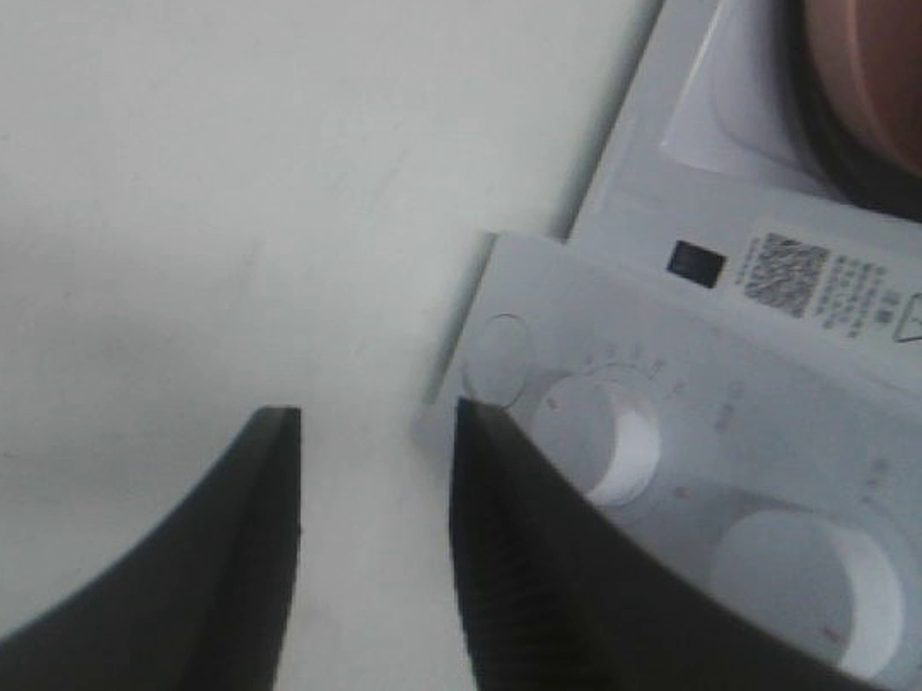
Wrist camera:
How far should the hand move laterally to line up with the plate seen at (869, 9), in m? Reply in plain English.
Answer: The lateral offset of the plate seen at (869, 9) from the gripper fingertips is 0.191 m right.
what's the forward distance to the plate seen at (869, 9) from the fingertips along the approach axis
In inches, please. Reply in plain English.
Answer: The forward distance from the fingertips along the gripper's pointing direction to the plate seen at (869, 9) is 9.0 in.
